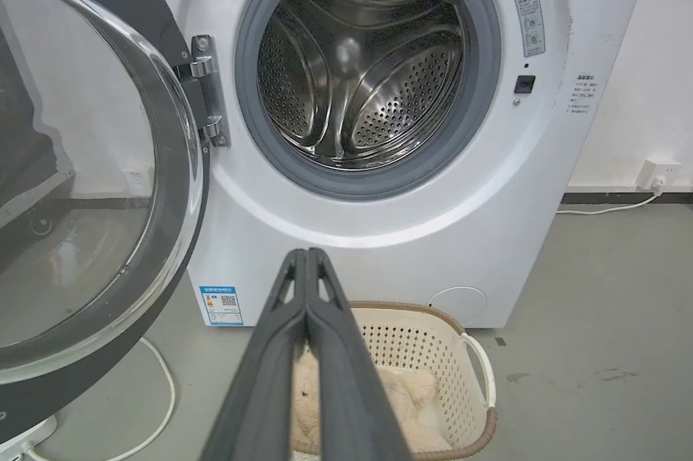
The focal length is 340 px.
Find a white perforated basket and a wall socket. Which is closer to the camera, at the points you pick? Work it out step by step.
White perforated basket: at (415, 338), depth: about 58.2 cm
Wall socket: at (659, 169), depth: about 97.8 cm
Compare the depths: 58.2 < 97.8
Closer to the camera: white perforated basket
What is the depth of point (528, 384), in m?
0.601
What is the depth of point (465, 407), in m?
0.474
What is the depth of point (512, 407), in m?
0.570
